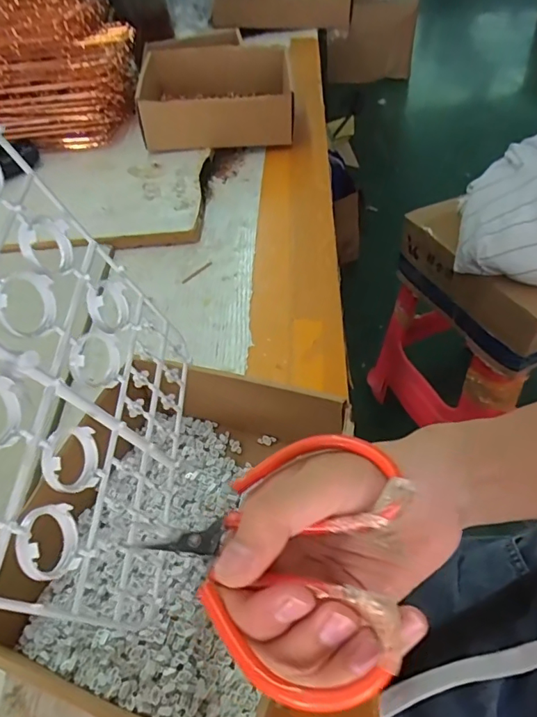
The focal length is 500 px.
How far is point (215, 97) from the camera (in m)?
0.72
